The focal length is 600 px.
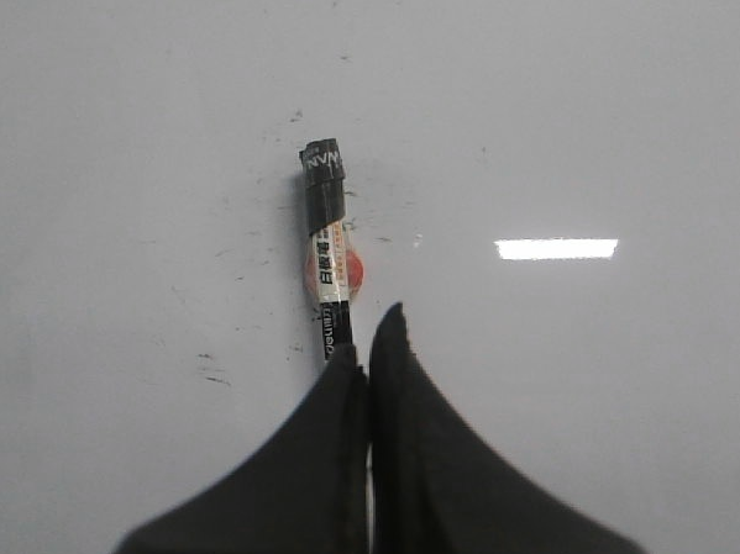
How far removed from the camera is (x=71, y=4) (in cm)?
33.0

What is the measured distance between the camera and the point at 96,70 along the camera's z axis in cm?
32.9

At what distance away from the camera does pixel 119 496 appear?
338 mm

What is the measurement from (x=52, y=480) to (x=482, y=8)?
349 mm

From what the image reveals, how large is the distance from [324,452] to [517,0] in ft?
1.05

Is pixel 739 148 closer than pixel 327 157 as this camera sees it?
No

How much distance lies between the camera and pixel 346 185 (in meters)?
0.33

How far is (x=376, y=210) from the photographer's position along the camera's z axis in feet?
1.08

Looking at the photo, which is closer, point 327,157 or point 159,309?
point 327,157

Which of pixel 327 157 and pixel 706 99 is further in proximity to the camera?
pixel 706 99

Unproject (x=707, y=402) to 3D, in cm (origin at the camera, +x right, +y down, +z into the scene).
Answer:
(17.8, 6.6, 32.5)

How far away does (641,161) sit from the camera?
32.8 centimetres

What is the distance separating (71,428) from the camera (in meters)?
0.33

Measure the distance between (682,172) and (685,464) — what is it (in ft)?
0.51

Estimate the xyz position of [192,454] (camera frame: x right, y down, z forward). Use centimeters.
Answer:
(-9.6, 9.6, 33.5)

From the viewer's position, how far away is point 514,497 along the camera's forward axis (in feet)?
0.22

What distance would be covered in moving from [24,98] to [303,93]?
151 mm

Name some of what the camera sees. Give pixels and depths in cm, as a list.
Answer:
- white label (326,243): 30.1 cm
- board (596,127): 32.9 cm
- marker (326,207): 30.0 cm
